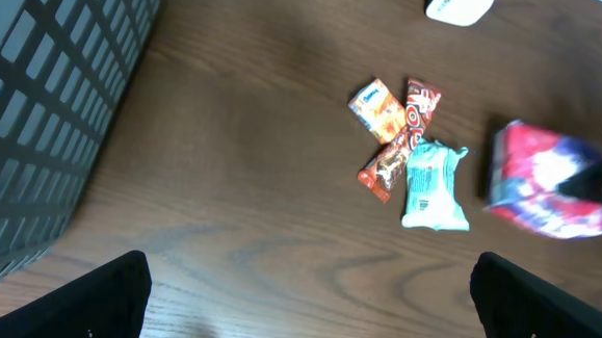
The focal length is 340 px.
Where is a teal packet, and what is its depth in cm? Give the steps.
Pixel: (434, 211)
Edges: (434, 229), (440, 144)
Size in the image = sqrt((440 - 434)^2 + (229 - 144)^2) = 85 px
Physical size: about 11.2 cm
Depth = focal length * physical size / size in the image = 340 * 11.2 / 85 = 44.8 cm
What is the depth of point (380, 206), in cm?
44.9
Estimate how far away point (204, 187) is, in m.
0.400
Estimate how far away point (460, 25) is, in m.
0.535
